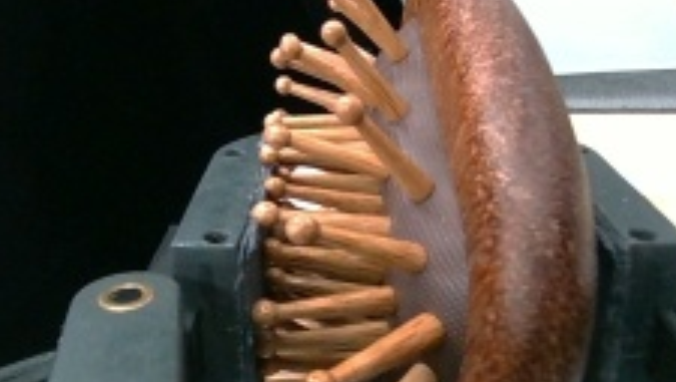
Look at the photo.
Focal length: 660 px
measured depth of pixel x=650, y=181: 43 centimeters
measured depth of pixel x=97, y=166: 140 centimeters
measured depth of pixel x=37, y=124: 130 centimeters
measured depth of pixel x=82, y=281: 141 centimeters
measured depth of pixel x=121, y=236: 146 centimeters
